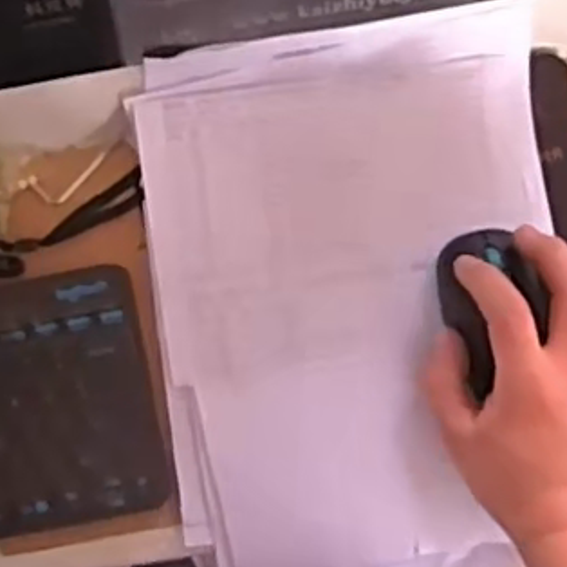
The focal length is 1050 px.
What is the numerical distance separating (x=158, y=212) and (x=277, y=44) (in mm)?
113

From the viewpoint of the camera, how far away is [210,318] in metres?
0.587

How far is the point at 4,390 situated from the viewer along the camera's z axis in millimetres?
567

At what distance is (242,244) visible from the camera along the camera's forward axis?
58.8 centimetres

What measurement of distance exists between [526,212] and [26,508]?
32.4 centimetres

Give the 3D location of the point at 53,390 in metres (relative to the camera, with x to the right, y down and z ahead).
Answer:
(-0.126, 0.059, 0.564)

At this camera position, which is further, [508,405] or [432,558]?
[432,558]

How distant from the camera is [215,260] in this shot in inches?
23.11

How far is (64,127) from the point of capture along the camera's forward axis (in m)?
0.600

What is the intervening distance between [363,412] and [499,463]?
8.2 cm

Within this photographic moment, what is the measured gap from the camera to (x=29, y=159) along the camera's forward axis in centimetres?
60.3

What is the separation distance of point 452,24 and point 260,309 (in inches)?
7.40

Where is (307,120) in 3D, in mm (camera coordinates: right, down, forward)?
(13, -90, 584)

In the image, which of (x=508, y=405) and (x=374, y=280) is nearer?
(x=508, y=405)

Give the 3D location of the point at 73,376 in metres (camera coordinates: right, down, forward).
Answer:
(-0.115, 0.051, 0.566)

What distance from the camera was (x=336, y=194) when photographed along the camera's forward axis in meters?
0.592

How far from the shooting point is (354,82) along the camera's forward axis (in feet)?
1.912

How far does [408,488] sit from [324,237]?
5.80 inches

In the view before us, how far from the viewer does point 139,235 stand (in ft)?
1.969

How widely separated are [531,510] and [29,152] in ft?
1.111
